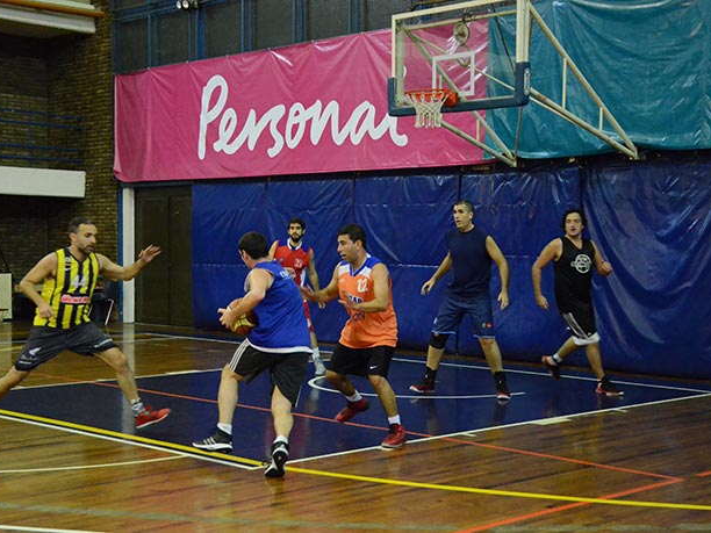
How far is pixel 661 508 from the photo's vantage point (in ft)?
23.0

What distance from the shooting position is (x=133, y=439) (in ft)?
30.5

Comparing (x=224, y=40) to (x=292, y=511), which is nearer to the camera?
(x=292, y=511)

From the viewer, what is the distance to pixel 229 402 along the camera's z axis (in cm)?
827

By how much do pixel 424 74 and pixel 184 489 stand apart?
855 cm

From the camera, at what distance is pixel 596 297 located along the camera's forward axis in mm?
14980

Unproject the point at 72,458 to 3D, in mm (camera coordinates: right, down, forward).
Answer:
(-2238, 1516, 8525)

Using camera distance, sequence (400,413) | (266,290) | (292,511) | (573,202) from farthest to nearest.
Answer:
(573,202), (400,413), (266,290), (292,511)

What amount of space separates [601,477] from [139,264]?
4.37m

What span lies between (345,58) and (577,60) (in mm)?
4820

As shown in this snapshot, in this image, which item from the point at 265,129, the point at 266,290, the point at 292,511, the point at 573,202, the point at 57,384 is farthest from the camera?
the point at 265,129

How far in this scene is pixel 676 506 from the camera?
7028 mm

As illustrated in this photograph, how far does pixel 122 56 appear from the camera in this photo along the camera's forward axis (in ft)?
77.2

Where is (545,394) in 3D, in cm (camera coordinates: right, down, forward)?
(218, 147, 1230)

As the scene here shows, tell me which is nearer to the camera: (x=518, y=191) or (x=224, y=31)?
(x=518, y=191)

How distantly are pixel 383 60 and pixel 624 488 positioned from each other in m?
11.3

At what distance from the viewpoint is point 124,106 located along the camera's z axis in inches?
913

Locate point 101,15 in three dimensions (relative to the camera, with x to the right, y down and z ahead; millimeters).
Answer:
(-5541, -5478, 23514)

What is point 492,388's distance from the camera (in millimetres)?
12741

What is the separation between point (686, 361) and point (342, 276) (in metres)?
6.59

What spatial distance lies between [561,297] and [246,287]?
17.3 feet

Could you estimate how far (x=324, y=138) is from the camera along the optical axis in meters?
18.8
